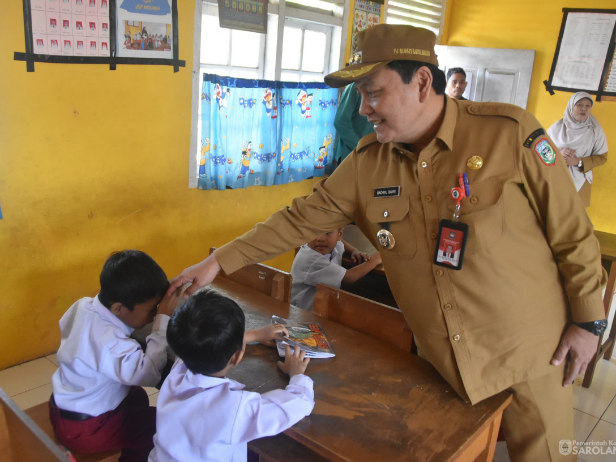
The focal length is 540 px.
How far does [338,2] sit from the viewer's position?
4.41 m

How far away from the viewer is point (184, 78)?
3349 mm

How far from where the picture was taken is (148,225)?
11.1ft

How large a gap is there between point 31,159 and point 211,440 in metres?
2.08

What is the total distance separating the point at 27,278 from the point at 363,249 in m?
1.91

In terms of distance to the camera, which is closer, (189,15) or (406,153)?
(406,153)

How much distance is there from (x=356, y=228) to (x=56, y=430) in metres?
2.44

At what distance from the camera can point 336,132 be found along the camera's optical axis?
4.49m

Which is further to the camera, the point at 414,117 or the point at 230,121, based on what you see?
the point at 230,121

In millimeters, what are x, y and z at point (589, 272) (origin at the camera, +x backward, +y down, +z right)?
(-1405, 107, 734)

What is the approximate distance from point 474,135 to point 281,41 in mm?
2786

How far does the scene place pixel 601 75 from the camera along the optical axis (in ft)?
16.6

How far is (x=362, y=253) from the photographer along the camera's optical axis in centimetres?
304

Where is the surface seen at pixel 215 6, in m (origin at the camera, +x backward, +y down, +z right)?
(-3.46, -1.45, -0.59)

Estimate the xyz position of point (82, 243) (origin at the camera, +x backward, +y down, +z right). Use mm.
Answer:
(-3075, 73, -1298)

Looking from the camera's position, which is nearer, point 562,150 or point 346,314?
point 346,314

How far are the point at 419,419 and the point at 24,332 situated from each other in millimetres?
2389

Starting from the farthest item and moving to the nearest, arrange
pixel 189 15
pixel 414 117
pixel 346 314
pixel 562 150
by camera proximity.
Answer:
1. pixel 562 150
2. pixel 189 15
3. pixel 346 314
4. pixel 414 117

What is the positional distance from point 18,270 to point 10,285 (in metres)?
0.09

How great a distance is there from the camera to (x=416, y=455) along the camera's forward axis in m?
1.27

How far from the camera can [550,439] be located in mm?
1557

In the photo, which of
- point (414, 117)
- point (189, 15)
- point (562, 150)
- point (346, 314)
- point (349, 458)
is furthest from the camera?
point (562, 150)

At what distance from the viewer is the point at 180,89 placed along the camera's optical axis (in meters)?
3.35
